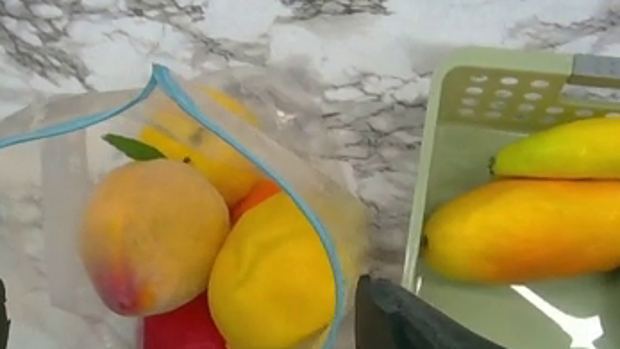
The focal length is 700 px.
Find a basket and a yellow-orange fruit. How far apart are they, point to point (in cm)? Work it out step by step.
Basket: pixel (576, 326), depth ~ 38.8 cm
Yellow-orange fruit: pixel (513, 229), depth ~ 34.8 cm
Difference in the image plane ~ 7.6 cm
Depth difference = 38.8 - 34.8 = 4.0 cm
Distance = sqrt(difference in the image plane**2 + depth difference**2) = sqrt(7.6**2 + 4.0**2) = 8.6 cm
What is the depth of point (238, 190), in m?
0.371
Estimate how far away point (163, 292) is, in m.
0.329
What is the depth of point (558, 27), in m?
0.422
